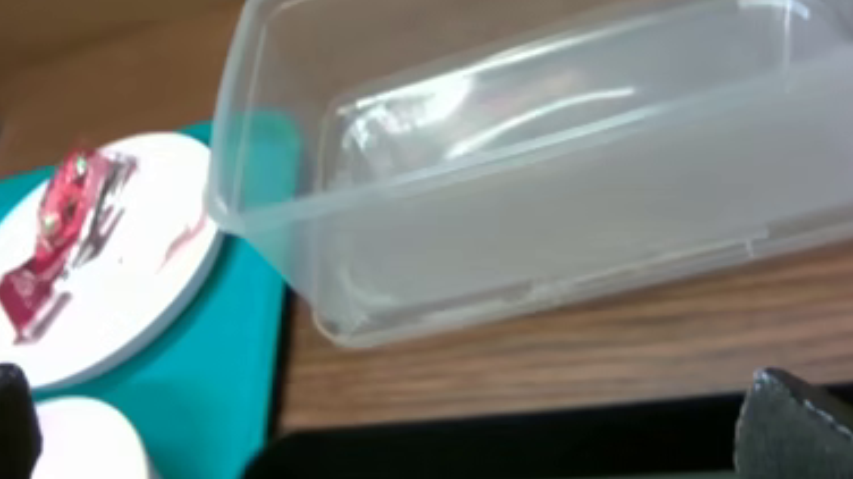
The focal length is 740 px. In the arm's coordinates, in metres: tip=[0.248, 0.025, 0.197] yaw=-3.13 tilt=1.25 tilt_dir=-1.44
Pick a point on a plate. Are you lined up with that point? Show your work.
Plate: at (130, 287)
Spot straight below the gripper: below the image
Error right in the image ≈ -0.236 m
Error up in the image ≈ 0.204 m
Image right, in the arm's axes = (cos(yaw), sin(yaw)) = (cos(-3.13), sin(-3.13)) = (-1.000, -0.012)
Image up, in the arm's axes = (-sin(yaw), cos(yaw)) = (0.012, -1.000)
Move = error right × image right + error up × image up = -0.236 × (-1.000, -0.012) + 0.204 × (0.012, -1.000) = (0.238, -0.201) m
New position = tip + move = (0.248, 0.025) + (0.238, -0.201) = (0.486, -0.176) m
Distance to move = √(0.238² + (-0.201)²) = 0.312 m
Lined up (within 0.02 m)? 0.312 ≥ 0.02, so no
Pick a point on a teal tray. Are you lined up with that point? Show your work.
Teal tray: at (191, 389)
Spot straight below the gripper: below the image
Error right in the image ≈ -0.179 m
Error up in the image ≈ 0.132 m
Image right, in the arm's axes = (cos(yaw), sin(yaw)) = (cos(-3.13), sin(-3.13)) = (-1.000, -0.012)
Image up, in the arm's axes = (-sin(yaw), cos(yaw)) = (0.012, -1.000)
Move = error right × image right + error up × image up = -0.179 × (-1.000, -0.012) + 0.132 × (0.012, -1.000) = (0.181, -0.130) m
New position = tip + move = (0.248, 0.025) + (0.181, -0.130) = (0.429, -0.105) m
Distance to move = √(0.181² + (-0.130)²) = 0.223 m
Lined up (within 0.02 m)? 0.223 ≥ 0.02, so no
